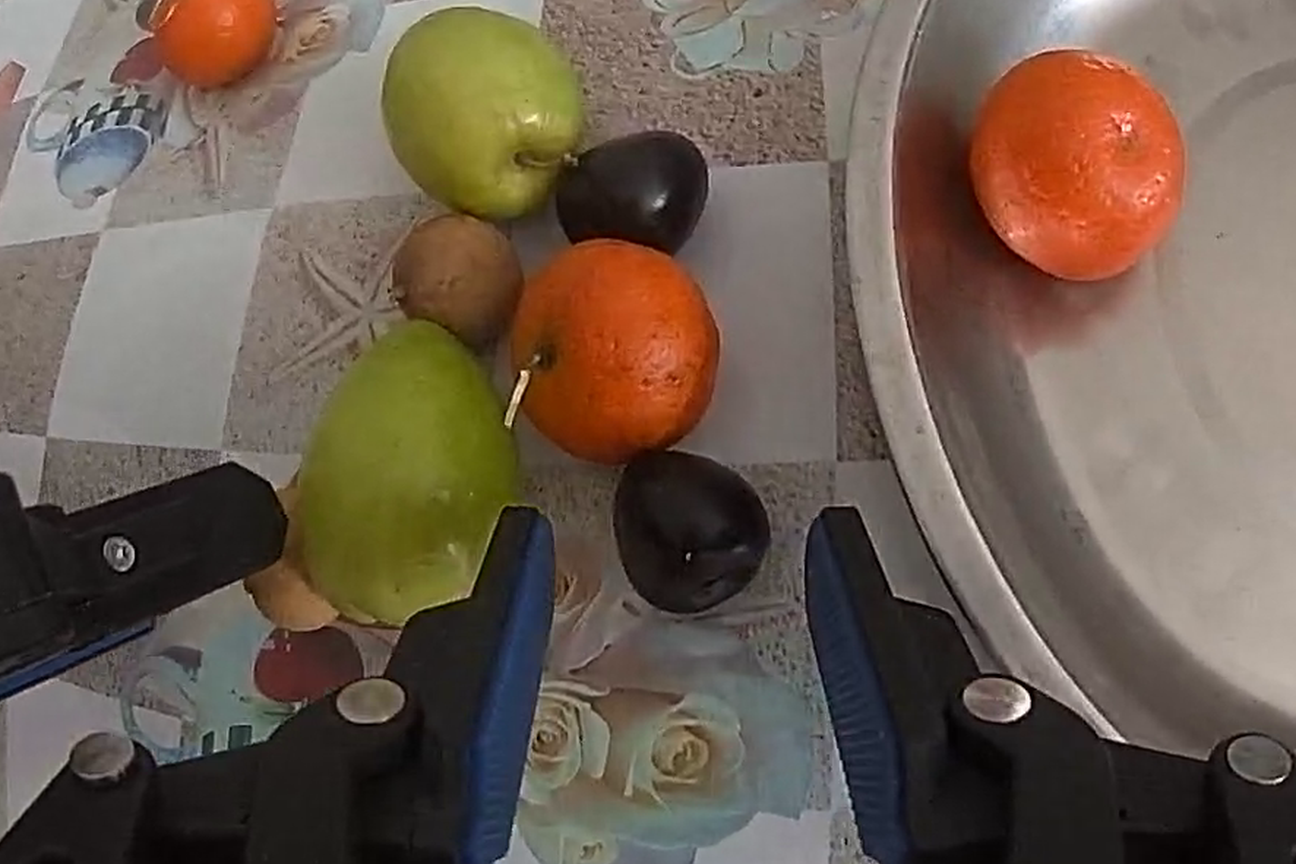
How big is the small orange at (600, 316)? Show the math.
Real size ≈ 3.6 cm
Opposite edges: (574, 244), (649, 450)
Apparent size = √((649 − 574)² + (450 − 244)²) = 219 px
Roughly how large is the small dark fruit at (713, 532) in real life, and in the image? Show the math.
Real size ≈ 2.4 cm
Opposite edges: (615, 532), (768, 532)
Apparent size = 768 − 615 = 153 px
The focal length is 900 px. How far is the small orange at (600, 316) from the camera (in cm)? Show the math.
Distance from the camera = focal length × real size ÷ apparent size = 900 × 3.6 ÷ 219 = 14.8 cm
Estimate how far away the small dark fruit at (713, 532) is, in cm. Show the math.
Distance from the camera = focal length × real size ÷ apparent size = 900 × 2.4 ÷ 153 = 14.1 cm
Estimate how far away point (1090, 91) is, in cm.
13.4
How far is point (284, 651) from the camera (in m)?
0.159
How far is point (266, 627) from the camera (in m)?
0.162
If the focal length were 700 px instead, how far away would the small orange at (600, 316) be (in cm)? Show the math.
Distance from the camera = focal length × real size ÷ apparent size = 700 × 3.6 ÷ 219 = 11.5 cm
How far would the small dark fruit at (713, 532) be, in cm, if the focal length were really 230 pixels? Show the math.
Distance from the camera = focal length × real size ÷ apparent size = 230 × 2.4 ÷ 153 = 3.6 cm
